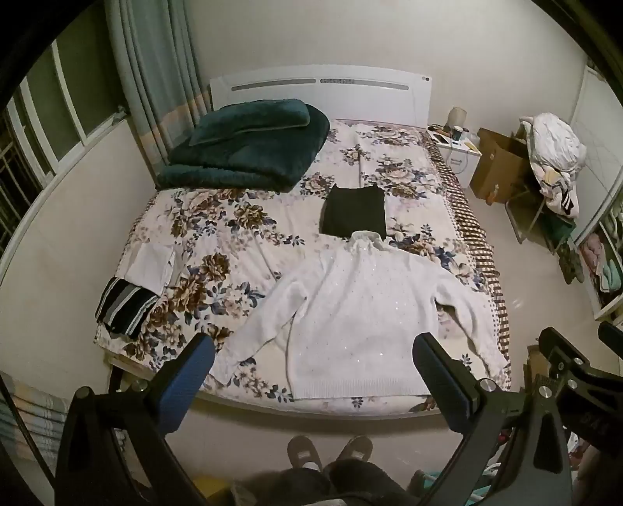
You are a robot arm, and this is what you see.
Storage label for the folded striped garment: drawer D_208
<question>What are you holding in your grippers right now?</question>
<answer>My grippers look open and empty, with nothing held between their jaws.</answer>
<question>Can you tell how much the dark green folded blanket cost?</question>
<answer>No, I can't tell its price from a photo.</answer>
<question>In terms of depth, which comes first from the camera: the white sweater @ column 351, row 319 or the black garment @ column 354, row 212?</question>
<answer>The white sweater.</answer>
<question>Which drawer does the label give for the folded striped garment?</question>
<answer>Drawer D_208</answer>
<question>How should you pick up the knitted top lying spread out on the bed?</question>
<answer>Gently pinch both shoulders and lift evenly.</answer>
